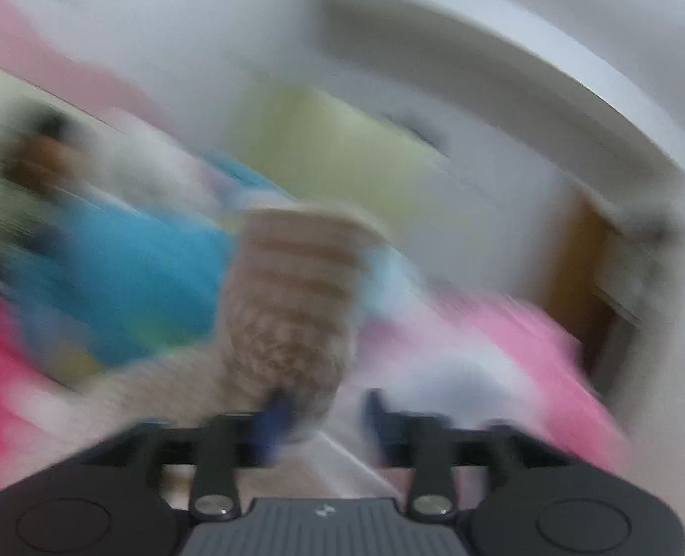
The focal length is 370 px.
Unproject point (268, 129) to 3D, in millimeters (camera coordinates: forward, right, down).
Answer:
(2326, -478, -1001)

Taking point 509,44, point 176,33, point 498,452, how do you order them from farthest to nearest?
point 509,44 → point 176,33 → point 498,452

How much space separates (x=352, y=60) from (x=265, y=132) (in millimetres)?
972

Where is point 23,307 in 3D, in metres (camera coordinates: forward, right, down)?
(0.398, -0.467, 0.030)

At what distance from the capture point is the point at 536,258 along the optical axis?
238.1cm

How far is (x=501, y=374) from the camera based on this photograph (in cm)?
50.8

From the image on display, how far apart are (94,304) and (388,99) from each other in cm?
263.2

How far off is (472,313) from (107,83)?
123.1 centimetres

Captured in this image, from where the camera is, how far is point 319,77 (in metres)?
2.60

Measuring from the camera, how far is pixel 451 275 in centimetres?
250.4

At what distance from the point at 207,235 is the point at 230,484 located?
0.43 m

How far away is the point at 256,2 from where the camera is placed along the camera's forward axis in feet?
4.93

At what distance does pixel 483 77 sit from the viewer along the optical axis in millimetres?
2377

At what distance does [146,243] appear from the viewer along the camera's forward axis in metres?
0.40

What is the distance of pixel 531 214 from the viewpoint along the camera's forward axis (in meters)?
2.36

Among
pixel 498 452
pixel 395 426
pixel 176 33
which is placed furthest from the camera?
pixel 176 33

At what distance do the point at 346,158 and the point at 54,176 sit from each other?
1.86m

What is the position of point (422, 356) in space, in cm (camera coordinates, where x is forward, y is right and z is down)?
(47.0, 10.5, 10.0)

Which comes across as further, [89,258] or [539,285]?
[539,285]

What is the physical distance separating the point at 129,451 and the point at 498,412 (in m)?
0.50

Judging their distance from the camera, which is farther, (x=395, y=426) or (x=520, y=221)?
(x=520, y=221)

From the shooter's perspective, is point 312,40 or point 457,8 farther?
point 312,40

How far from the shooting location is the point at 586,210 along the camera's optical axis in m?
2.27
